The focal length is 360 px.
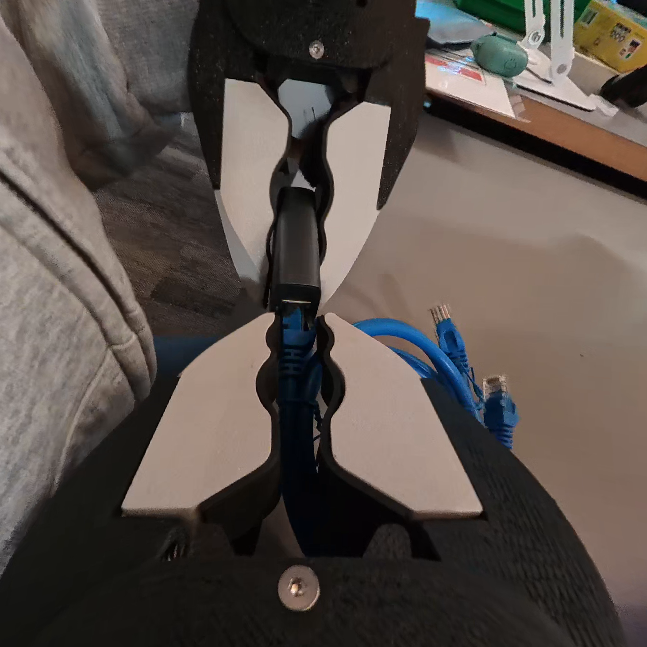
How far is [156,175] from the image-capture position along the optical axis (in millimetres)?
1331

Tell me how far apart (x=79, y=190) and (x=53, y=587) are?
5.31 inches

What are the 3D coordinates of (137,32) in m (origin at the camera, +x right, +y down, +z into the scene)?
(-0.091, -0.140, 0.176)

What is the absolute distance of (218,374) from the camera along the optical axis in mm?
93

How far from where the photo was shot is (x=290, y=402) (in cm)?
11.8

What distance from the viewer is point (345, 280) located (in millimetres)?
243

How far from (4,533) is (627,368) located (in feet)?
1.174

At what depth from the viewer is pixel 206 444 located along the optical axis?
73 mm

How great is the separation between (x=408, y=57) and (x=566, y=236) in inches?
11.89

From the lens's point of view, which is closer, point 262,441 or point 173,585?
point 173,585

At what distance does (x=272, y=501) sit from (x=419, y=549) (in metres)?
0.030

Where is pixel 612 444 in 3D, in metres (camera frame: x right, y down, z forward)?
(0.175, 0.075, 0.225)

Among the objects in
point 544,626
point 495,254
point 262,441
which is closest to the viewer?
point 544,626

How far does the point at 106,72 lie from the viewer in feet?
0.585

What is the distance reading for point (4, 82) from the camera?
10.4 cm

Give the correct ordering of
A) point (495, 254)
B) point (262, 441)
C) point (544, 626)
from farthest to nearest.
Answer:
point (495, 254)
point (262, 441)
point (544, 626)

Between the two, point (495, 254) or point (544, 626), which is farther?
point (495, 254)

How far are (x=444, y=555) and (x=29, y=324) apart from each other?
0.114 meters

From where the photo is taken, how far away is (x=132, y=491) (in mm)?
63

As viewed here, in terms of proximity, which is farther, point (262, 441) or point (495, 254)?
point (495, 254)

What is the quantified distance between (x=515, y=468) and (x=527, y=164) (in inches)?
19.21

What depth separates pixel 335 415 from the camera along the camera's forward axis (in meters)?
0.083

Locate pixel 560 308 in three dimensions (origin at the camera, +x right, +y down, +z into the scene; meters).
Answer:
(0.186, -0.010, 0.297)
